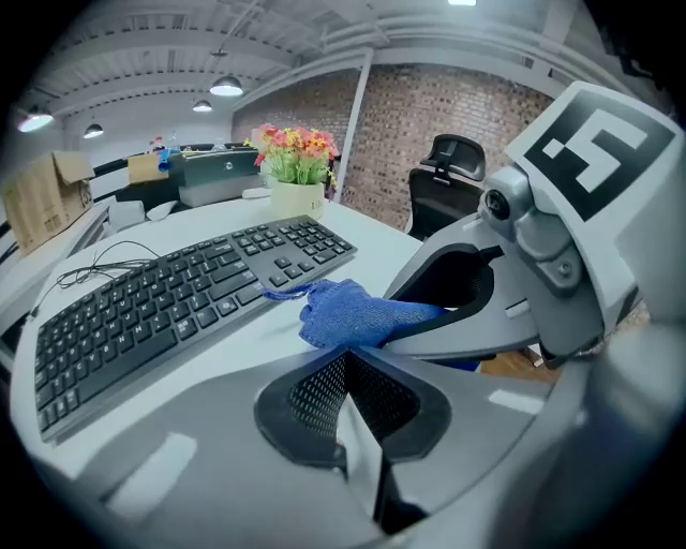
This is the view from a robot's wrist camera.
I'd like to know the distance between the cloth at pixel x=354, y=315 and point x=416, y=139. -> About 2131 millimeters.
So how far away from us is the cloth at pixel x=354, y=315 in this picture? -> About 105 millimeters.
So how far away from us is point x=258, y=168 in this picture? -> About 426 millimeters.
